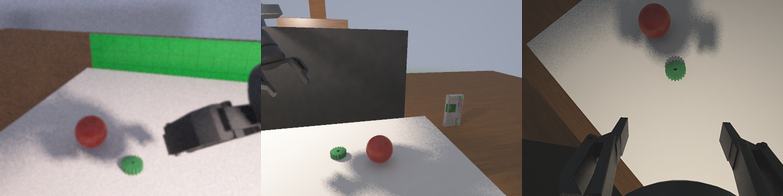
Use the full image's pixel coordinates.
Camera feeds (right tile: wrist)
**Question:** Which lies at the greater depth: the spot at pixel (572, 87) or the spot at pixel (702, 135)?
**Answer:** The spot at pixel (572, 87)

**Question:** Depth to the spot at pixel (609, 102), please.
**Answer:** About 375 mm

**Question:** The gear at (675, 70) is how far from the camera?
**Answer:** About 371 mm

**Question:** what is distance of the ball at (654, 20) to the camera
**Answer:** About 350 mm

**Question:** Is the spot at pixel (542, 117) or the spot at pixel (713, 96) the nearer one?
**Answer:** The spot at pixel (713, 96)

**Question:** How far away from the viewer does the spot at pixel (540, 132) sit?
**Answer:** About 1196 mm

